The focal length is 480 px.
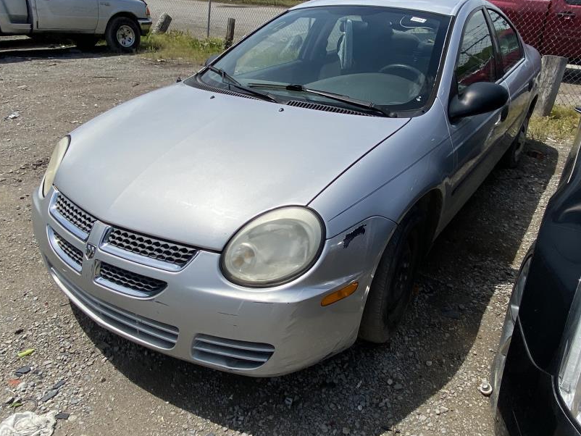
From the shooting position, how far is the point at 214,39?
1121 cm

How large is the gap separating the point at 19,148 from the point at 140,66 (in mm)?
4543

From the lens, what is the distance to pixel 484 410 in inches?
82.7

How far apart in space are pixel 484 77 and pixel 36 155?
3.95 m

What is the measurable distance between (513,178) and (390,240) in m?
2.99

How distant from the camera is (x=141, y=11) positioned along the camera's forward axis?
10089 millimetres

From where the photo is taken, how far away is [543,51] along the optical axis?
27.2ft

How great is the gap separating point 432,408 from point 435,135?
1.28m

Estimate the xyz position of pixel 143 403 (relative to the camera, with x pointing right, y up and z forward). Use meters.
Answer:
(-0.62, -0.78, 2.10)

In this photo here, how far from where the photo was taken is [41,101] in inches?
246

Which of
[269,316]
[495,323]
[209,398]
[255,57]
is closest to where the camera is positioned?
[269,316]

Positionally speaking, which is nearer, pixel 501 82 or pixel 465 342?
pixel 465 342

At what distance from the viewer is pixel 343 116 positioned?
7.93 feet

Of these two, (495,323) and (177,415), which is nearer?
(177,415)

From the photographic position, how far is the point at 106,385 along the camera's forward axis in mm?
2172

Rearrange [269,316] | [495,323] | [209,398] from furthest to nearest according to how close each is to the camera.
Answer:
[495,323] > [209,398] > [269,316]

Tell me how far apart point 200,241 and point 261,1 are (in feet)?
54.0

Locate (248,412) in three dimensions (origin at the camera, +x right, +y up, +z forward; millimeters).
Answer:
(-172, -809, 2063)

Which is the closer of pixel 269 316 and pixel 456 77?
pixel 269 316

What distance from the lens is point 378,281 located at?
6.72 feet

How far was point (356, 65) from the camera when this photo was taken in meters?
2.88

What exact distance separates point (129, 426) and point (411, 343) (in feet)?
4.40

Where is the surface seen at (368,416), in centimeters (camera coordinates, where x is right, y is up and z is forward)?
(33, -83, 205)
